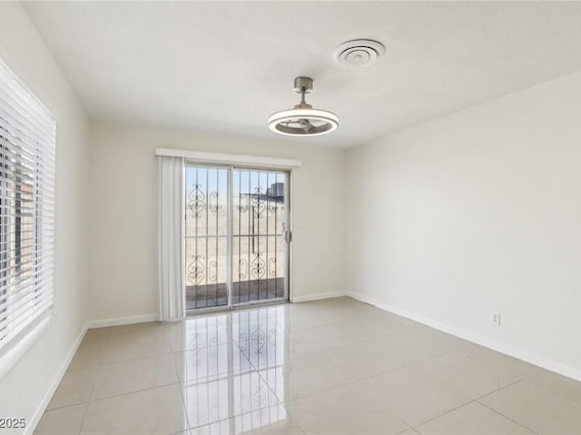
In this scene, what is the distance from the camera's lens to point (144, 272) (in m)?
4.06

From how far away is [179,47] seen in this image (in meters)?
2.23

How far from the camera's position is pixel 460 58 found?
2.34 metres

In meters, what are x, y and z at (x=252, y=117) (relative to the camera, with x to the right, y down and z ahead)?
(-0.44, -1.16, 3.72)

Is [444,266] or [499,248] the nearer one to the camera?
[499,248]

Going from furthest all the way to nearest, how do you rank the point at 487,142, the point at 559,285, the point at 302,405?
the point at 487,142 → the point at 559,285 → the point at 302,405

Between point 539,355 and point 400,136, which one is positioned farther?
point 400,136

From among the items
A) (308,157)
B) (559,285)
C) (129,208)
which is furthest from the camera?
(308,157)

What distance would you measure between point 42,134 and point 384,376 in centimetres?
312

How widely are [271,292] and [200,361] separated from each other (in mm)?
2098

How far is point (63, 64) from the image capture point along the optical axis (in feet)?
8.12

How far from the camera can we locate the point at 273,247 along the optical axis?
195 inches

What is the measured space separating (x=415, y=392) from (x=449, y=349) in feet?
3.26

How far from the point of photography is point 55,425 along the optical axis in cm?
203

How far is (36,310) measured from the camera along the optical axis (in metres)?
2.06

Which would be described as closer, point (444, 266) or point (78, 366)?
point (78, 366)

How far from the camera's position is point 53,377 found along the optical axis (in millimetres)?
2389

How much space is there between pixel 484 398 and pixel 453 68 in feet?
8.20

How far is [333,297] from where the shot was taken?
5.22 meters

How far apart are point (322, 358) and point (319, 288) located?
2.20 m

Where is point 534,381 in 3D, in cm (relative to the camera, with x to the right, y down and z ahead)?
(195, 131, 253)

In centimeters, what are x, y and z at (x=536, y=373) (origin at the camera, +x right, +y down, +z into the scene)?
(207, 131, 266)

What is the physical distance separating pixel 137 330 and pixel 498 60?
4366 millimetres
